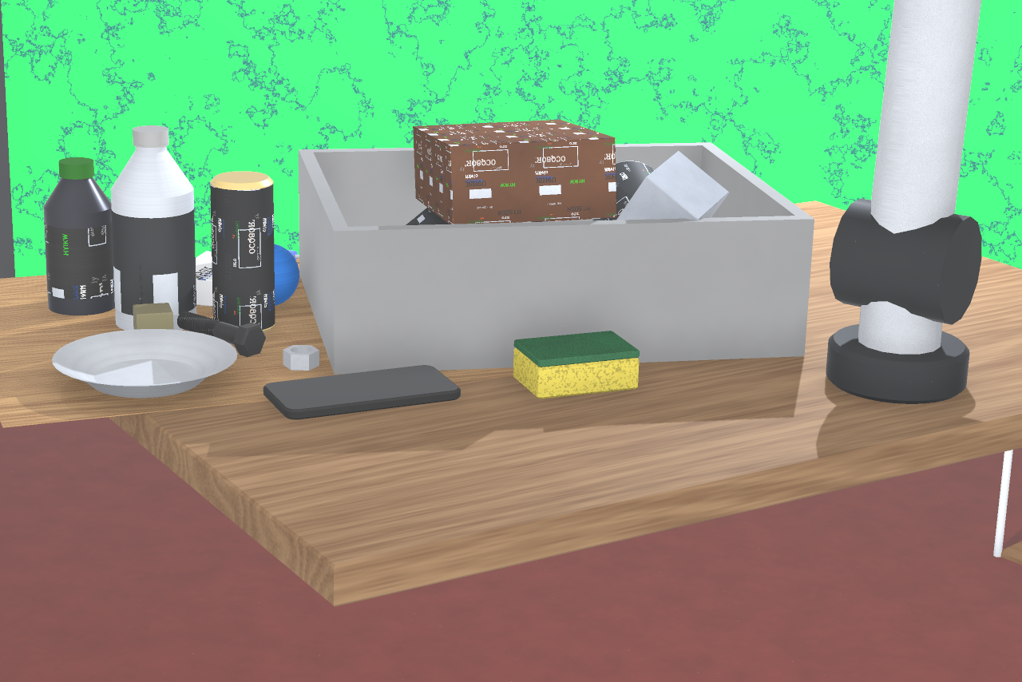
Q1. At what distance from the camera does pixel 710,151 appear?
A. 0.52 metres B. 1.24 metres C. 1.90 metres D. 0.81 metres
A1. C

Q2. How far away does the phone @ 360,391 sit from the point where this was shot?
A. 3.38 metres B. 7.33 metres C. 1.56 metres D. 0.72 metres
A2. C

Q3. Need the farther of the sponge @ 576,364 and pixel 814,507 from the camera.
A. the sponge @ 576,364 B. pixel 814,507
A3. B

Q4. Of the bolt @ 235,335 and pixel 374,94, which has the smaller depth?
A. the bolt @ 235,335 B. pixel 374,94
A4. A

Q5. How far off is the can @ 243,248 from whoever took this picture?
A. 0.87 metres B. 1.68 metres
A5. B

Q6. Tell me the distance from the camera to pixel 958,223.
A. 2.60 metres B. 1.56 metres C. 0.57 metres D. 0.94 metres
A6. B

Q7. Seen from the camera, which is farther off, pixel 392,386 or pixel 39,288?
A. pixel 392,386 B. pixel 39,288
A7. B

